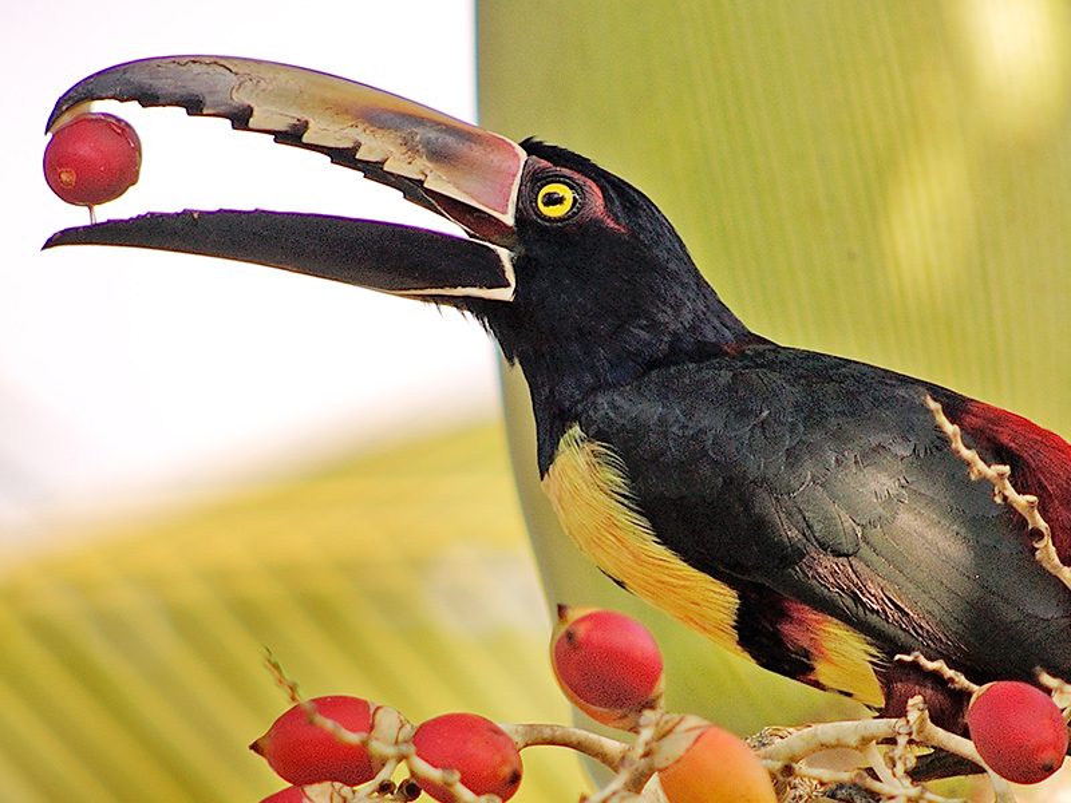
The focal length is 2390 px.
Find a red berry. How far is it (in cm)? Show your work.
Pixel: (319, 744)
Opposite edges: (249, 748), (368, 730)
Span in the image = √((368 - 249)² + (748 - 730)²) = 120 px
Physical span ≈ 2.8 cm
Depth = focal length × physical span / span in the image = 2390 × 2.8 / 120 = 55.8 cm
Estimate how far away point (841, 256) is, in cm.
77.2
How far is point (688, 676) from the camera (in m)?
0.768
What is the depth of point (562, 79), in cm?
82.2
